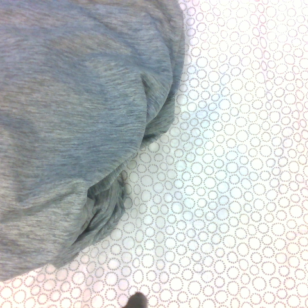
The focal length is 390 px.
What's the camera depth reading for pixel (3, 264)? The image puts pixel (3, 264) at a depth of 27.3 cm.
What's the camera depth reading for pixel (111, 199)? The image puts pixel (111, 199) at a depth of 30.6 cm.
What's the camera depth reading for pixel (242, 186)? The image puts pixel (242, 186) at a depth of 33.9 cm.
